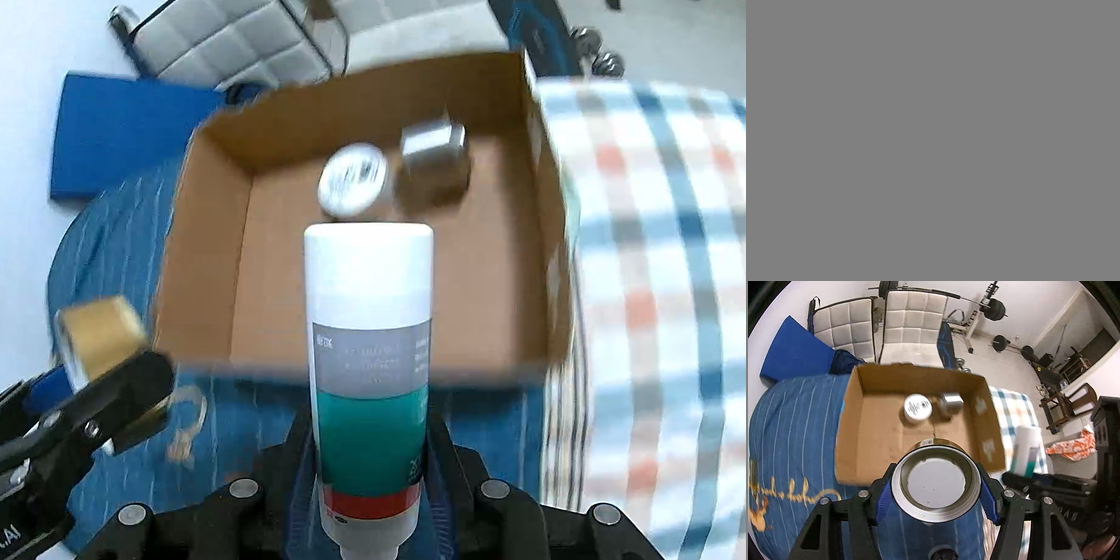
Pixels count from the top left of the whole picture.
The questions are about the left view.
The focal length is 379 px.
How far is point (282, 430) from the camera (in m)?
0.353
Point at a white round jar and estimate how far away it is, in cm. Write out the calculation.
Position in the image: (353, 179)
Endpoints: (318, 181), (392, 181)
Size in pixels = 392 - 318 = 74 px
Actual size ≈ 6.8 cm
Depth = focal length × actual size / size in pixels = 379 × 6.8 / 74 = 34.8 cm
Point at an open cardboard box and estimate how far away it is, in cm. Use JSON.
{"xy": [205, 282], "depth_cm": 38.3}
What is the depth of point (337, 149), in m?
0.394
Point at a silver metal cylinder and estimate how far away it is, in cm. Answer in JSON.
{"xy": [433, 159], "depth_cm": 30.0}
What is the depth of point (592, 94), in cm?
28.5
